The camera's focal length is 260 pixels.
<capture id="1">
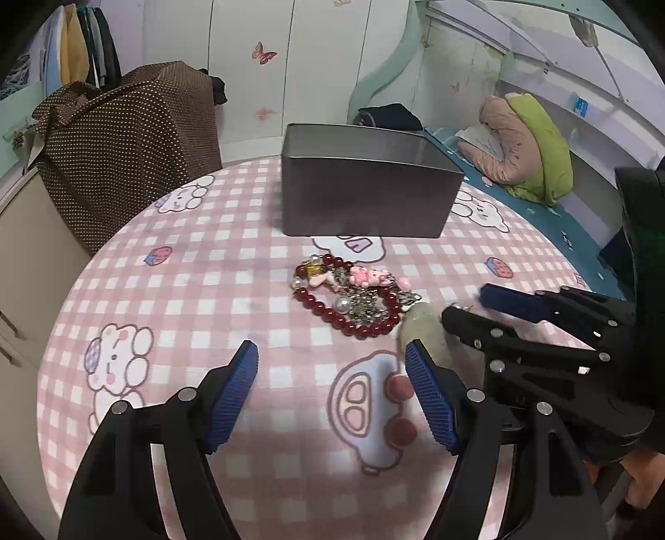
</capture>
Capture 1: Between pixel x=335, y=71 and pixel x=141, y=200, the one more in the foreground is pixel x=141, y=200.
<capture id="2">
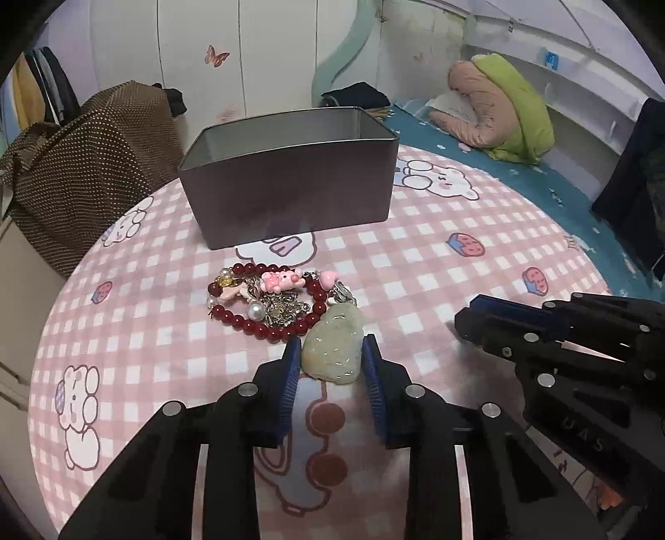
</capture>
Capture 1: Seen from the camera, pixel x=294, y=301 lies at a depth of 16.4 centimeters.
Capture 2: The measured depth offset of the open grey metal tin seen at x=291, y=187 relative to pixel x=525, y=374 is 8.5 centimeters.
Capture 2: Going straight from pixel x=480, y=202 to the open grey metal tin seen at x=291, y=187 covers 18.8 centimeters.
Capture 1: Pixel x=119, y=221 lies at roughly 56.9 centimeters from the camera.
